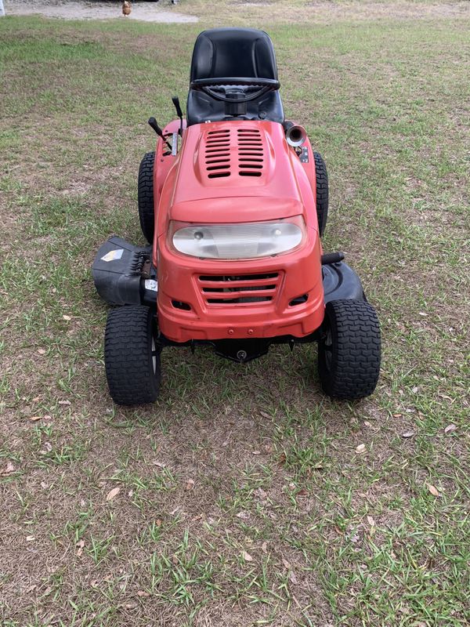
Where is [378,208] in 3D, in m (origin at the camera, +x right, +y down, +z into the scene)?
(1.29, -0.94, 4.63)

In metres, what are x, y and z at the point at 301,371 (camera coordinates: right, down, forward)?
(0.38, 0.33, 2.98)

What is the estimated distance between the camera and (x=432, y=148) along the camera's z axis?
231 inches

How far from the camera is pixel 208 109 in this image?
3.68 m

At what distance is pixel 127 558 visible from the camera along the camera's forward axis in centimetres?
210

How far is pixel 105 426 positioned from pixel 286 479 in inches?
38.2

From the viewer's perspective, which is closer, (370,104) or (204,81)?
(204,81)

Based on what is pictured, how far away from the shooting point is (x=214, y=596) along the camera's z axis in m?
1.98

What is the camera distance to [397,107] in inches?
280

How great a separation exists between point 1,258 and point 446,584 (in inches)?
142

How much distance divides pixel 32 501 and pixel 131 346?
83cm

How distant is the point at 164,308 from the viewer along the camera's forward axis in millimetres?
2357

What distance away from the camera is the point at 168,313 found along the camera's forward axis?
234 centimetres

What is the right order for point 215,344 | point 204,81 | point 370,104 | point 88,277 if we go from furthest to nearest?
point 370,104
point 88,277
point 204,81
point 215,344

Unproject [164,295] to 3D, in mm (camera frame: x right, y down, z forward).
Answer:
(-319, -80, 2338)

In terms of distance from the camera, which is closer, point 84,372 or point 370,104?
point 84,372

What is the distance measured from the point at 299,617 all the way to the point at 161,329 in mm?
1313

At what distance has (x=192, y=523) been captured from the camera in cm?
223

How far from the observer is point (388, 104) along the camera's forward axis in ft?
23.9

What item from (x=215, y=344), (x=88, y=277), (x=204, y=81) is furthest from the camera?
(x=88, y=277)

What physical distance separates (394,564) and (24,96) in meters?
7.73

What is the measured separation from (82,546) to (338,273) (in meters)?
2.02
